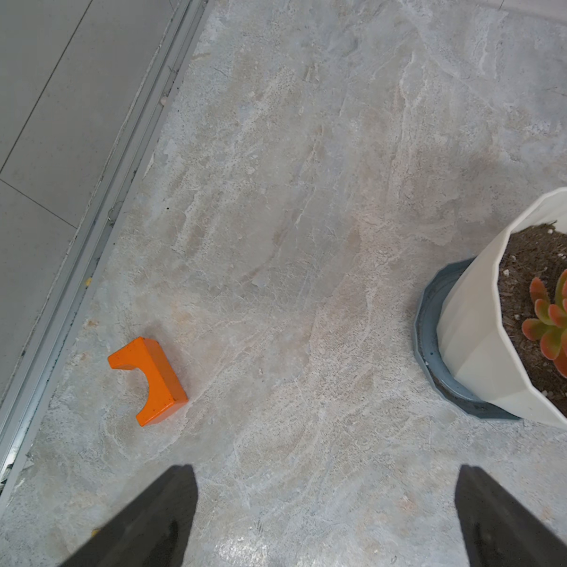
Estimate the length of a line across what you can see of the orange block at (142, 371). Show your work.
Actual span ~ 6.5 cm
Opposite edges: (128, 344), (166, 416)
Apparent span = sqrt((166 - 128)**2 + (416 - 344)**2) = 81 px
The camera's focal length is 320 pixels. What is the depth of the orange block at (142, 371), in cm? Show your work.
Distance = focal length * actual span / apparent span = 320 * 6.5 / 81 = 25.7 cm
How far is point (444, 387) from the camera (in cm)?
27.9
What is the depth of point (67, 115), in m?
0.302
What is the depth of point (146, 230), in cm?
30.8
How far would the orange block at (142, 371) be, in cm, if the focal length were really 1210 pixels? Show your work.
Distance = focal length * actual span / apparent span = 1210 * 6.5 / 81 = 97.1 cm
